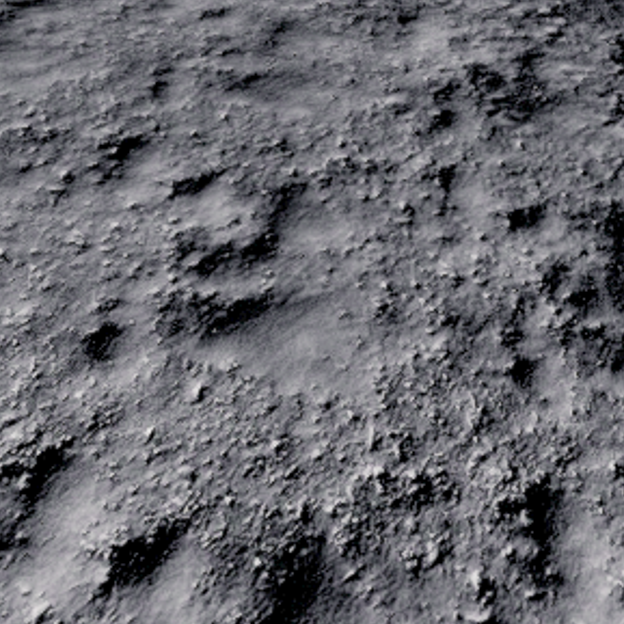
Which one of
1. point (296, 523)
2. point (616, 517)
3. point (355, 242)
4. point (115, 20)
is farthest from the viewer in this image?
point (115, 20)

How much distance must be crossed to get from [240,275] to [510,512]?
129 inches

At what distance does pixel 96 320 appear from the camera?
22.3 ft

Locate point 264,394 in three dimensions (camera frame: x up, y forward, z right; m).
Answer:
(-0.70, 6.66, -0.47)

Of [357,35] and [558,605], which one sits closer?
[558,605]

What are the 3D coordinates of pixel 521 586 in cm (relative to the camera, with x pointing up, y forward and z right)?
(-201, 608, 157)

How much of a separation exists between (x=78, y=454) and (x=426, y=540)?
2909 millimetres

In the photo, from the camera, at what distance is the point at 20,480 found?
5802mm

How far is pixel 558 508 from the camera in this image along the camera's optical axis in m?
6.52

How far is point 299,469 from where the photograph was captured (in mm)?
6296

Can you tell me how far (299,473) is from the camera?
6.27m

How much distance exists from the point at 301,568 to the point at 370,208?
413 cm

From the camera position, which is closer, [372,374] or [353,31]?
[372,374]

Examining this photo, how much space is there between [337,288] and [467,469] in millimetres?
2144

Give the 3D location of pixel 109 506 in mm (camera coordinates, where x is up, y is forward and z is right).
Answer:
(-1483, 5825, -1639)

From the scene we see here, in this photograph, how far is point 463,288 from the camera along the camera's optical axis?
25.8 ft

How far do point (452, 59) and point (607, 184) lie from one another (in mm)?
3149

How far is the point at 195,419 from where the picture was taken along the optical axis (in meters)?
6.39

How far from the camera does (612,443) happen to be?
7.00 meters

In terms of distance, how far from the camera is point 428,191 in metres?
8.73

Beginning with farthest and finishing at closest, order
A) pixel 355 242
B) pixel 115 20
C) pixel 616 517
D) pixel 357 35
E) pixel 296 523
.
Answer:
pixel 357 35, pixel 115 20, pixel 355 242, pixel 616 517, pixel 296 523

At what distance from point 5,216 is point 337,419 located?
13.7ft

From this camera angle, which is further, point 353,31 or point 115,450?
point 353,31
